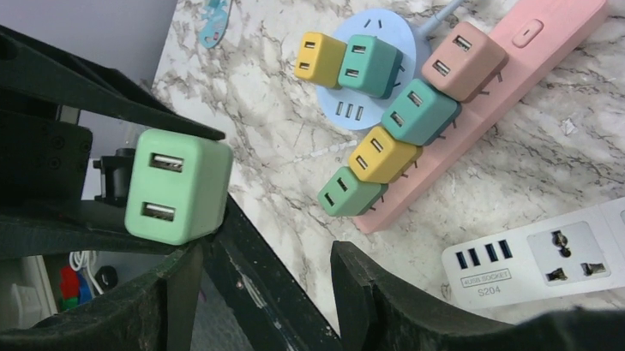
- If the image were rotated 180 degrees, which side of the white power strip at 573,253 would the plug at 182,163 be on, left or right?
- Right
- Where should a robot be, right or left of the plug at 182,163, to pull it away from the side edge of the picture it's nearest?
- Right
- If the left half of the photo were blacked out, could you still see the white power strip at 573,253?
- Yes
